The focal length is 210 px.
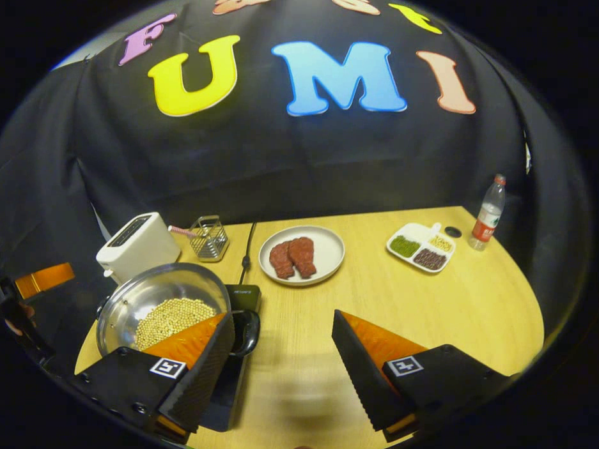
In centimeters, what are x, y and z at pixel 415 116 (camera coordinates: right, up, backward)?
(35.0, 36.1, -45.3)

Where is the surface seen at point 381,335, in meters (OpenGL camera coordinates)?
(0.050, -0.074, -0.098)

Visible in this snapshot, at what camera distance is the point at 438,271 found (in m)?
0.371

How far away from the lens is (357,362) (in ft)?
0.276

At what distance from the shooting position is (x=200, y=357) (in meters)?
0.072

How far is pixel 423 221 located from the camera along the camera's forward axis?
1.839ft

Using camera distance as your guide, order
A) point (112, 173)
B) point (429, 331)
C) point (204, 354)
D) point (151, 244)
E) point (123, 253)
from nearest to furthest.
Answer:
point (204, 354), point (429, 331), point (123, 253), point (151, 244), point (112, 173)

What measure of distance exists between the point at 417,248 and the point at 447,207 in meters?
0.332

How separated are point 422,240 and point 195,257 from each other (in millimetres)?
623

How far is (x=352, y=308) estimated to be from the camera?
350 millimetres

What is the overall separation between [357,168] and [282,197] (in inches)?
9.86

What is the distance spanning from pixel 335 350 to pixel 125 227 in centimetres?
62.3

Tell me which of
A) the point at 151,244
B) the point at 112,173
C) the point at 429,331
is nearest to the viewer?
the point at 429,331

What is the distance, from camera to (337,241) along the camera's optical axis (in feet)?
1.655

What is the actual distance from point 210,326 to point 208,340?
1.9 cm

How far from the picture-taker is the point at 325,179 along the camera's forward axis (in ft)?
1.954

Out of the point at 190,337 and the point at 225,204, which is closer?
the point at 190,337

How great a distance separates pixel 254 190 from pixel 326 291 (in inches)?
15.97

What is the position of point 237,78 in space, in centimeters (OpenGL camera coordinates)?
(-15.9, 46.5, -41.1)

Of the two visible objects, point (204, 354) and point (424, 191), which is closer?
point (204, 354)

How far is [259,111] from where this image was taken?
47.8cm

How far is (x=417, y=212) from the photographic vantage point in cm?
60.9

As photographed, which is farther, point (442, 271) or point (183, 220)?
point (183, 220)
